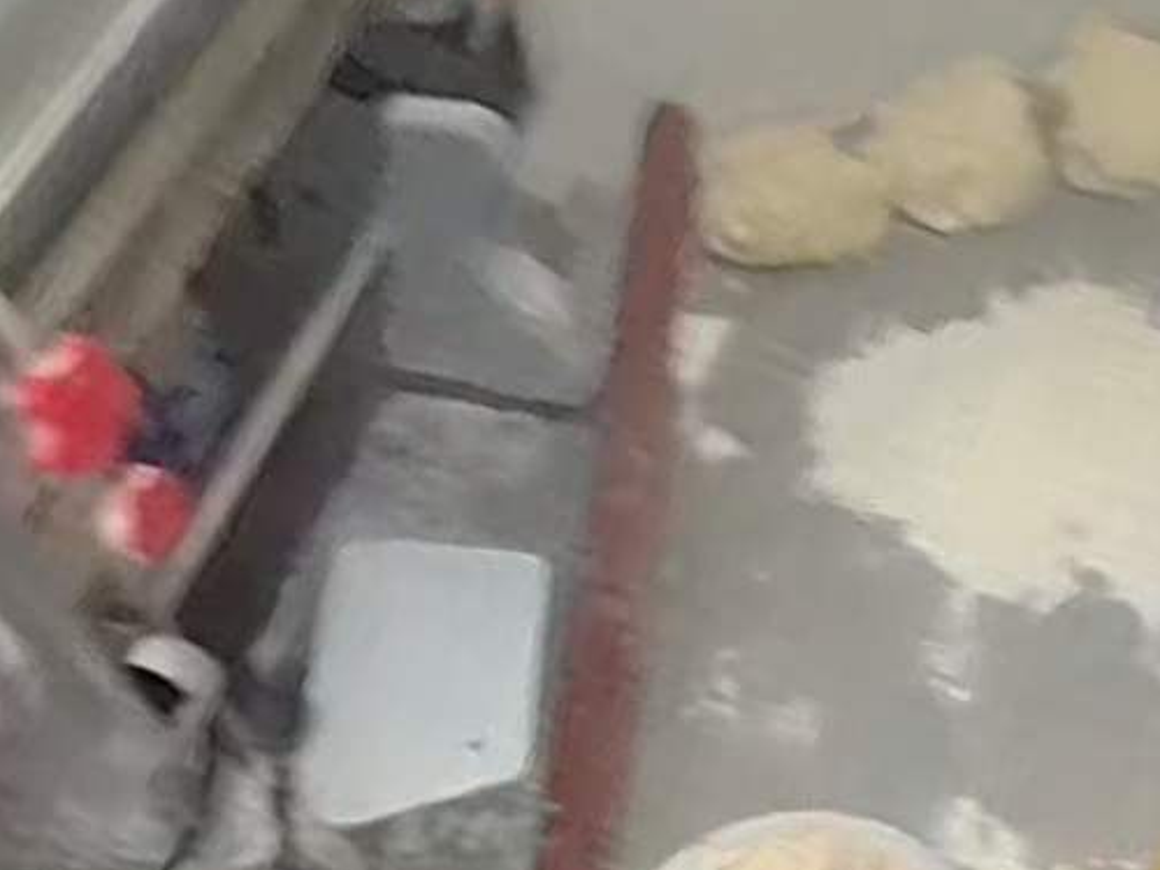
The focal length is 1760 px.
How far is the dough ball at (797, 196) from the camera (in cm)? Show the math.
Edges: (700, 210), (893, 212)
True size ≈ 10.0 cm
Apparent size = sqrt((893 - 700)^2 + (212 - 210)^2) = 193 px
Distance from the camera = focal length * true size / apparent size = 1760 * 10.0 / 193 = 91.2 cm
